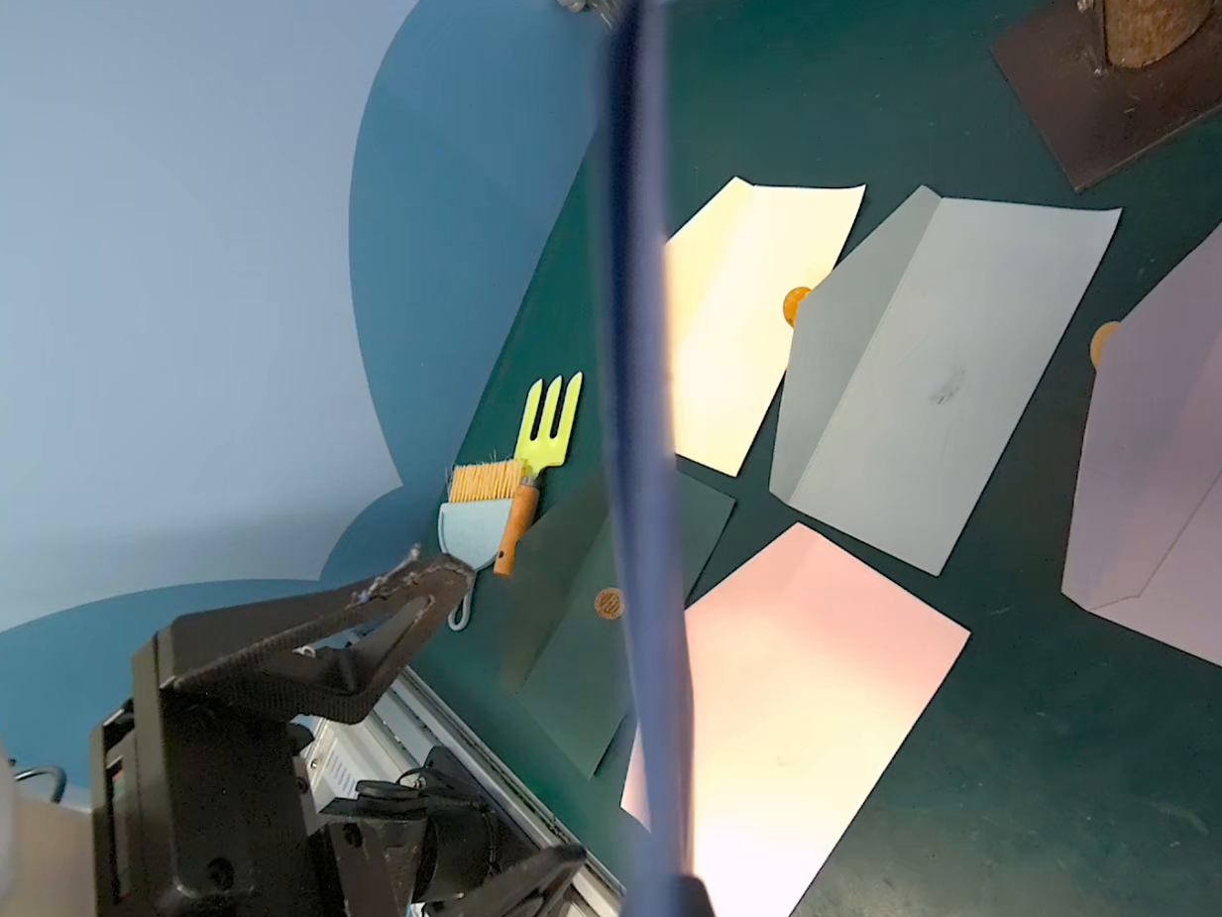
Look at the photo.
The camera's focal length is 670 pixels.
Which direction on screen, down or up, brings the paper seen at (824, 656) to the envelope seen at (930, 329)?
a: up b: down
a
Does the envelope seen at (930, 329) measure narrower than 30 centimeters?
a: Yes b: No
a
